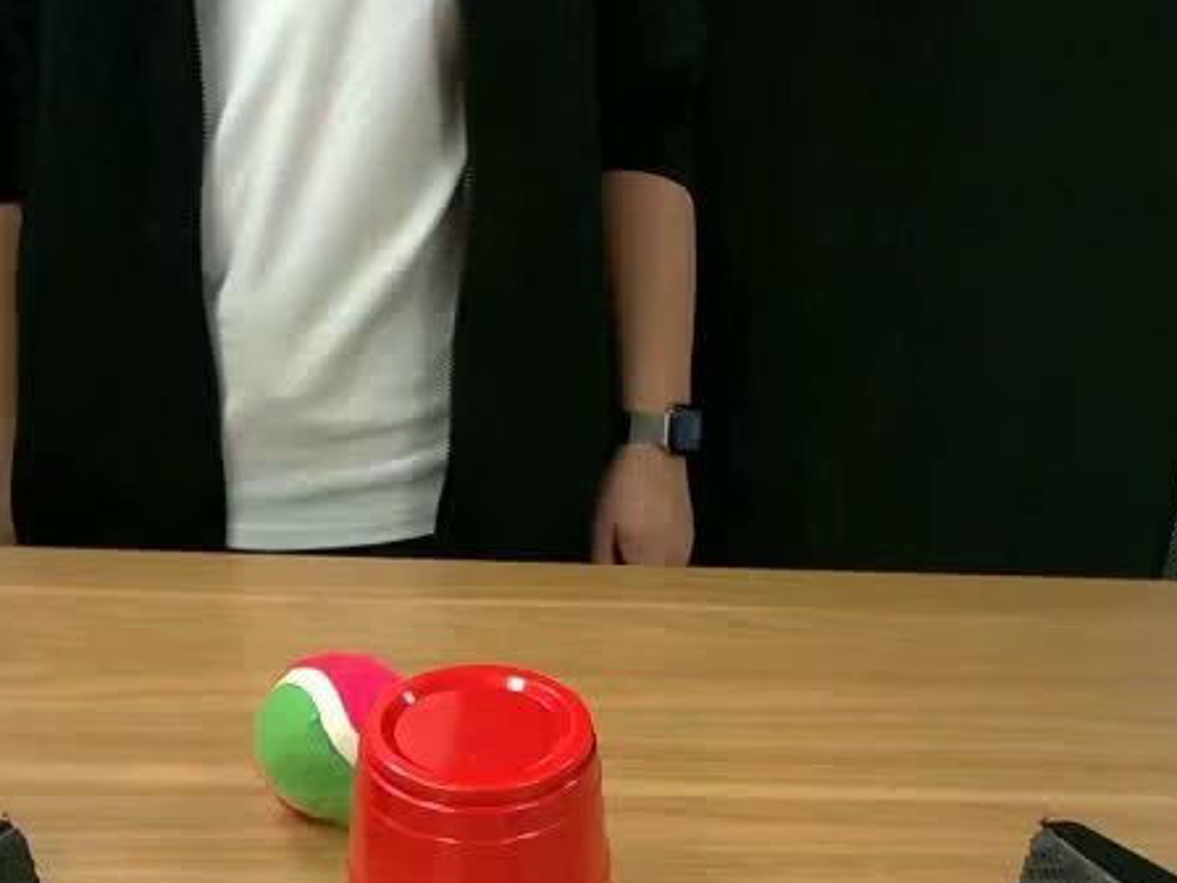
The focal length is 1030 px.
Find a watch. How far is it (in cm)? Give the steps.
Pixel: (671, 429)
Endpoints: (626, 430), (700, 430)
Size in the image = 700 - 626 = 74 px
True size ≈ 5.1 cm
Depth = focal length * true size / size in the image = 1030 * 5.1 / 74 = 71.0 cm
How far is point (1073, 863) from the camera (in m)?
0.09
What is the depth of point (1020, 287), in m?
0.86
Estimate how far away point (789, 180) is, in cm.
82.7
